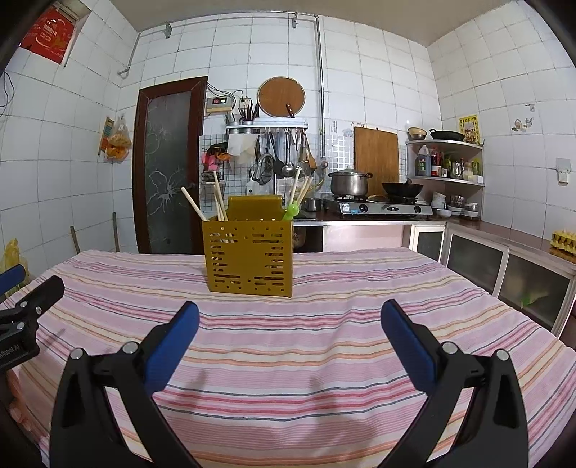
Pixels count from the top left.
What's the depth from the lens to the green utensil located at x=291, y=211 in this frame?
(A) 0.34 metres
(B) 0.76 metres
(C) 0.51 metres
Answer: (A)
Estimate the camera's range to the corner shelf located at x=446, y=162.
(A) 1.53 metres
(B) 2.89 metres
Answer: (A)
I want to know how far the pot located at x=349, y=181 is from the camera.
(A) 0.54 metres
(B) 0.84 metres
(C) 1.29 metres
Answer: (C)
